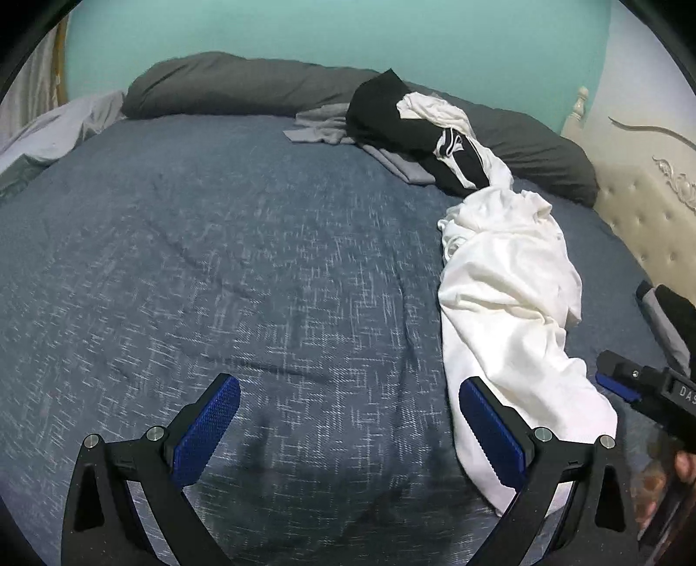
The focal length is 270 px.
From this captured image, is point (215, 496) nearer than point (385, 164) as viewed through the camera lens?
Yes

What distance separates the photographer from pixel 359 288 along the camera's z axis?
0.796ft

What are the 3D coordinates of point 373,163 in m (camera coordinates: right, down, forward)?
(0.046, -0.254, 0.479)

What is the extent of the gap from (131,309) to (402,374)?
0.757 feet

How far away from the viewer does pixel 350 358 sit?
19.4cm

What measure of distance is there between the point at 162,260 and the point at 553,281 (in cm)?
38.0

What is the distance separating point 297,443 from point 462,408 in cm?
10.1

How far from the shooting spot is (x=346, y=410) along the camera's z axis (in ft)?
0.550

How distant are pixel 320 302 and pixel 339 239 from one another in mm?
91

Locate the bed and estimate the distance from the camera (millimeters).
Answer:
[217,261], 229 millimeters

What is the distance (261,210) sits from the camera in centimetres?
29.6

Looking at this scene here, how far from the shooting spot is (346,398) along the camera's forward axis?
0.569 ft

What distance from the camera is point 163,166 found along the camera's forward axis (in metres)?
0.344

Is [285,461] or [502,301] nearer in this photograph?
[285,461]

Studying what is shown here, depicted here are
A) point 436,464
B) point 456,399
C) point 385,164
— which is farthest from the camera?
point 385,164

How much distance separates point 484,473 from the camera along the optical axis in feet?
0.457

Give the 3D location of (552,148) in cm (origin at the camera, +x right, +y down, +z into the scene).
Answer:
(72.0, -51.9, 64.5)

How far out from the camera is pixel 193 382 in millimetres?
155
